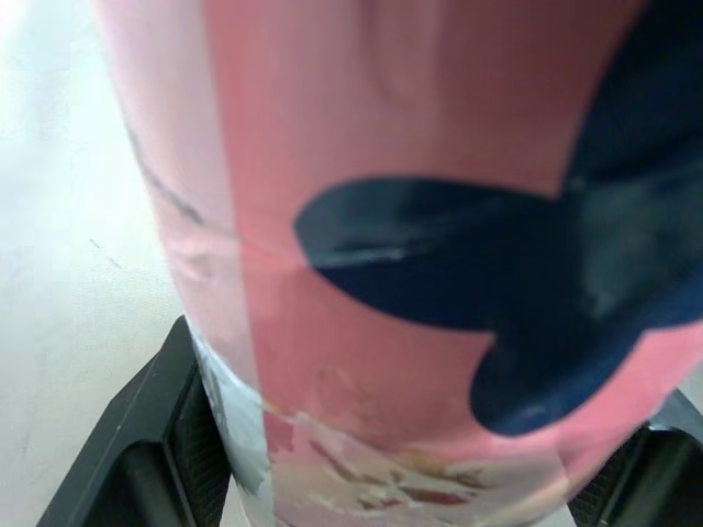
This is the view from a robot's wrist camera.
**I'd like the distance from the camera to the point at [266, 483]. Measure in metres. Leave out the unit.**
0.066

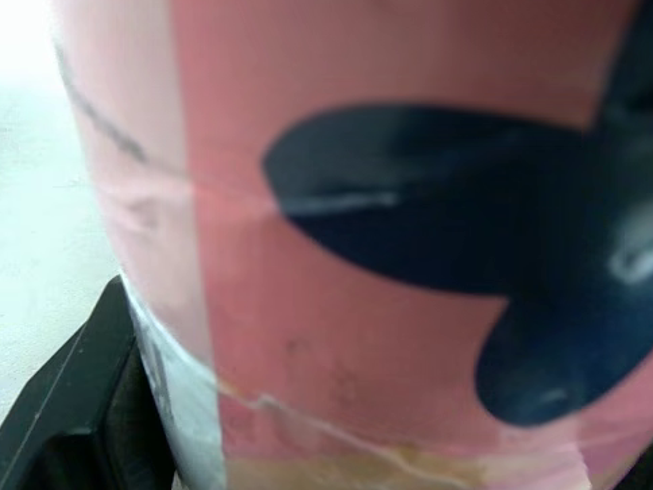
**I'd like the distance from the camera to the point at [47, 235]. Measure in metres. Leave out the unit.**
0.124

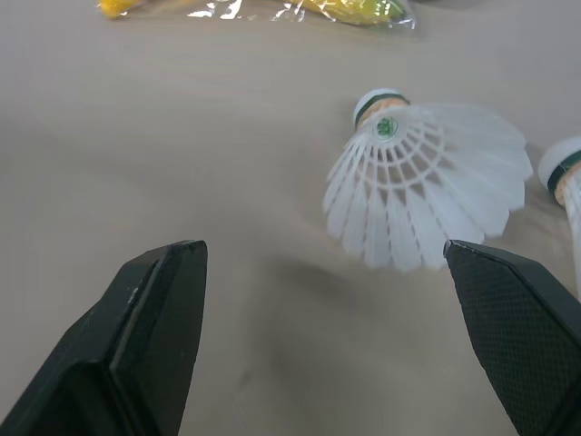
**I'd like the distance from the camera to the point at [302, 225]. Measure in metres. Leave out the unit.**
0.149

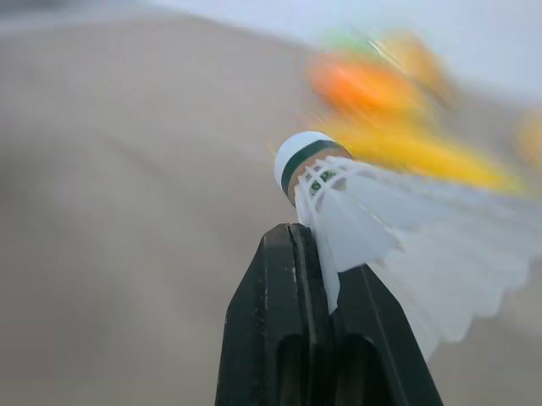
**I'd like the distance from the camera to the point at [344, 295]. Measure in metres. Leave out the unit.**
0.063

